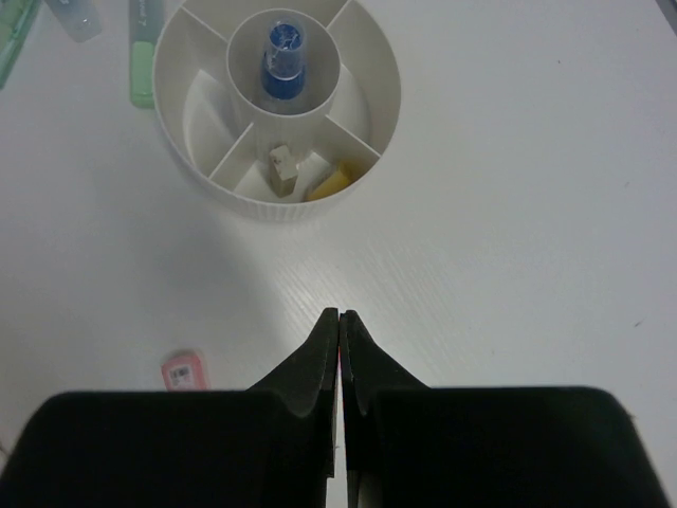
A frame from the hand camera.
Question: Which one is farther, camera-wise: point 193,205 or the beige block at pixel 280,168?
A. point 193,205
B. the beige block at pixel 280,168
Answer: A.

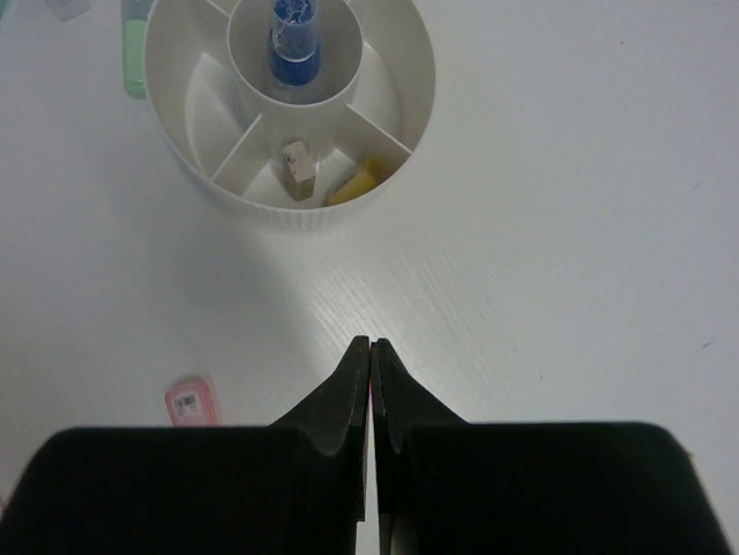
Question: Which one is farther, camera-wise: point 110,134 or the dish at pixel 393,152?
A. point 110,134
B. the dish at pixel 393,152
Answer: A.

